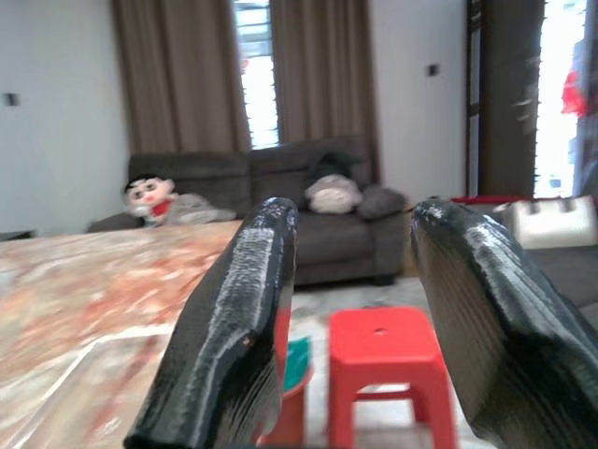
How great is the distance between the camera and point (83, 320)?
52.0 cm

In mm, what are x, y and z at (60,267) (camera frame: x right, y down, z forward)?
(-503, 99, 798)

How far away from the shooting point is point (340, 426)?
0.874 metres

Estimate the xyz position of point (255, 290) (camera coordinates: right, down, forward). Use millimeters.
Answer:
(-7, 11, 60)

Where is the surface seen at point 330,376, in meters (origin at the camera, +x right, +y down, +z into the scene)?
(0.075, 0.363, 0.878)

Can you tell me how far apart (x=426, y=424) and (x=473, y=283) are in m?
1.021

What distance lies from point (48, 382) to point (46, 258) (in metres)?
0.594

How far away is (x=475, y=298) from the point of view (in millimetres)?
66

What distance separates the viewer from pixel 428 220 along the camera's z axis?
0.082 meters

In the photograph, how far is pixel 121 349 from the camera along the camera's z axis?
429 mm

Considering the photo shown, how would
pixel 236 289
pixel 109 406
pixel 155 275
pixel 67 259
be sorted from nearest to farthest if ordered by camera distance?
pixel 236 289
pixel 109 406
pixel 155 275
pixel 67 259

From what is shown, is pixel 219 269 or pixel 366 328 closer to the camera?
pixel 219 269

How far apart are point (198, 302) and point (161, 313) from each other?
1.669 feet

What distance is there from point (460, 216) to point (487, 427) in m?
0.039

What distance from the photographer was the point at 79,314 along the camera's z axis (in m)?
0.542

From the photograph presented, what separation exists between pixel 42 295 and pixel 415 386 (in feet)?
2.555

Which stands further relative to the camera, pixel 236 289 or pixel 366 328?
pixel 366 328

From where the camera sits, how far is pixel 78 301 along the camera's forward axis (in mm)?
589

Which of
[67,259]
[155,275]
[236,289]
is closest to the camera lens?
[236,289]

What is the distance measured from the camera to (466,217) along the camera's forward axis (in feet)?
0.251

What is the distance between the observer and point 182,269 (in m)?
0.708

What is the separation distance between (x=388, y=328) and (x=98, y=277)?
25.39 inches
